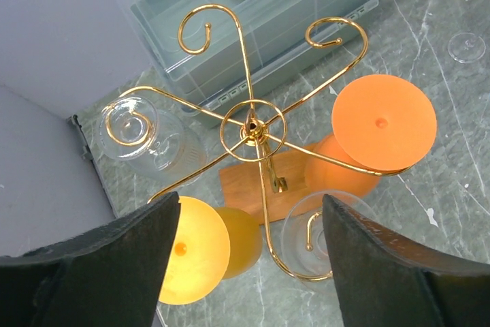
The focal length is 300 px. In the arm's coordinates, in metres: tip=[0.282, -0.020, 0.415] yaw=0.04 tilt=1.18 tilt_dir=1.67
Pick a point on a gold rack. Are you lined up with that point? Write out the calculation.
Gold rack: at (254, 135)
Going straight down, the gripper lands at: (293, 237)
Gap right in the picture ≈ -0.012 m
Gap up in the picture ≈ 0.068 m
Picture right, in the arm's axes = (cos(yaw), sin(yaw)) = (cos(0.04), sin(0.04)) = (0.999, 0.040)
Picture up, in the arm's axes = (-sin(yaw), cos(yaw)) = (-0.040, 0.999)
Move = gap right × picture right + gap up × picture up = -0.012 × (0.999, 0.040) + 0.068 × (-0.040, 0.999) = (-0.015, 0.067) m
Goal = tip + move = (0.282, -0.020) + (-0.015, 0.067) = (0.267, 0.047) m
Distance to move = √((-0.015)² + 0.067²) = 0.069 m
Lined up (within 0.02 m)? 0.069 ≥ 0.02, so no
